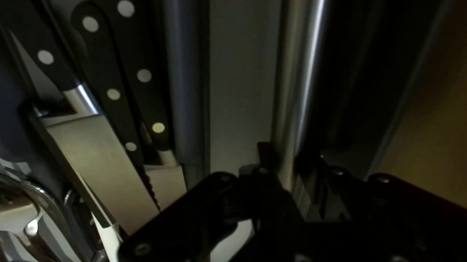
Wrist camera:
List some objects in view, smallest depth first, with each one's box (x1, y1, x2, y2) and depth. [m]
- black handled knife: [0, 0, 81, 92]; 0.126 m
- black handled knife: [94, 0, 171, 151]; 0.134 m
- black handled knife: [64, 188, 104, 251]; 0.221 m

